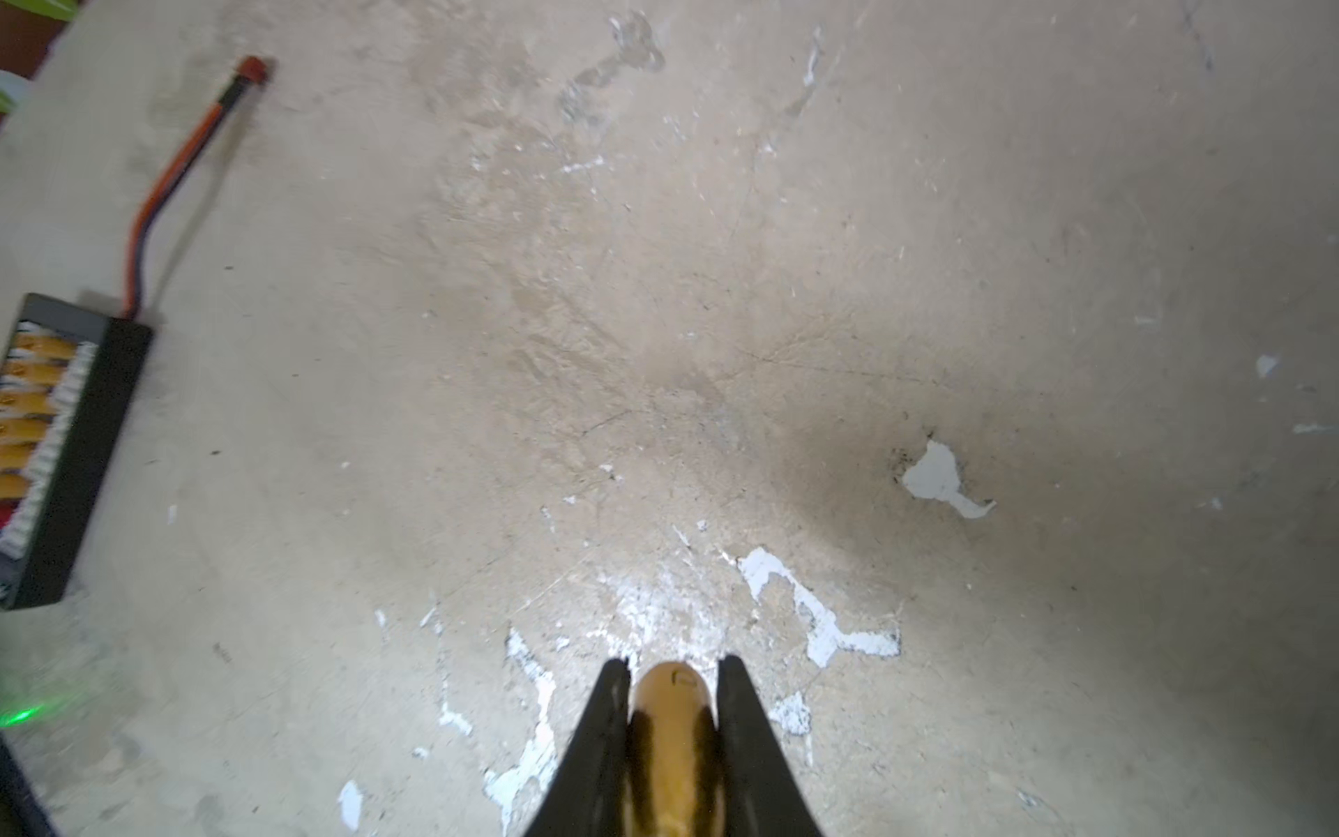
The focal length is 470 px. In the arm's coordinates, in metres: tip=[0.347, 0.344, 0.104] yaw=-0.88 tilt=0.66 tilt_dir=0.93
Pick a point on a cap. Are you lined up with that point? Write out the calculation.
Cap: at (672, 723)
Where the gripper would land if lowered straight down: (669, 685)
Error right in the image ≈ 0.003 m
Error up in the image ≈ 0.001 m
Image right, in the arm's axes = (cos(yaw), sin(yaw)) = (cos(-0.88), sin(-0.88)) = (0.637, -0.771)
Image up, in the arm's axes = (-sin(yaw), cos(yaw)) = (0.771, 0.637)
Move = error right * image right + error up * image up = 0.003 * (0.637, -0.771) + 0.001 * (0.771, 0.637) = (0.003, -0.002) m
Target = tip + move = (0.347, 0.344) + (0.003, -0.002) = (0.350, 0.342) m
Length of the move = sqrt(0.003^2 + (-0.002)^2) = 0.004 m
Lined up (within 0.02 m)? 0.004 < 0.02, so yes
